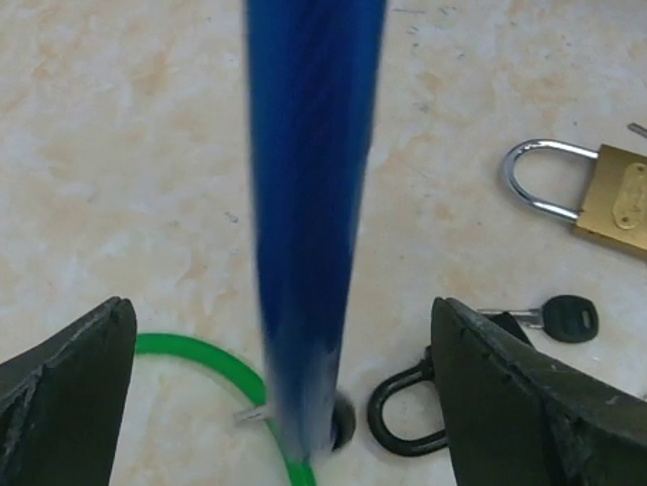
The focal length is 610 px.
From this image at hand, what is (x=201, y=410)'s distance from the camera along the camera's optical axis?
0.32 metres

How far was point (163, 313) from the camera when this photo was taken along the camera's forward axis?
348mm

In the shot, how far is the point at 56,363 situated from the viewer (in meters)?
0.10

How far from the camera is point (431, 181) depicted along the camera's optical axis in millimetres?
390

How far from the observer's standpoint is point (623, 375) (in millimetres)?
323

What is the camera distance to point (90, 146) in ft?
1.37

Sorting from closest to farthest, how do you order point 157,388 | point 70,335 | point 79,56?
point 70,335 < point 157,388 < point 79,56

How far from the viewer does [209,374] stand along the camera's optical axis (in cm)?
32.8

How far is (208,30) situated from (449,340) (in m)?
0.41

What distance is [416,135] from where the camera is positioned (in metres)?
0.41

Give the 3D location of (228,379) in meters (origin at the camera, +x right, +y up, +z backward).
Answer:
(-0.051, -0.073, -0.320)

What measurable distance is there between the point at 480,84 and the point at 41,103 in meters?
0.32

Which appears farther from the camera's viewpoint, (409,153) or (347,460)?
(409,153)

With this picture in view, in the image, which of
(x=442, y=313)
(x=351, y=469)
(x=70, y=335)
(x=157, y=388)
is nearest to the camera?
(x=70, y=335)

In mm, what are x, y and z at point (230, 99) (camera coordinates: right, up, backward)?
(-68, 104, -435)

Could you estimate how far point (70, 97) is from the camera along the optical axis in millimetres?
443

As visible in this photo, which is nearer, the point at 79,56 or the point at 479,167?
the point at 479,167

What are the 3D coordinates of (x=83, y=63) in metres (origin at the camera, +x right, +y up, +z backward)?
(-0.189, 0.141, -0.463)

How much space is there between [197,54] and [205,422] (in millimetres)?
283

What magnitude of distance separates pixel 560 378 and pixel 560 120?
0.35m

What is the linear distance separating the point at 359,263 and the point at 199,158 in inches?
5.29

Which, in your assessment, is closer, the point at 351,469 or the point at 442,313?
the point at 442,313

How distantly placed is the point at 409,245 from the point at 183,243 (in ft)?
0.45
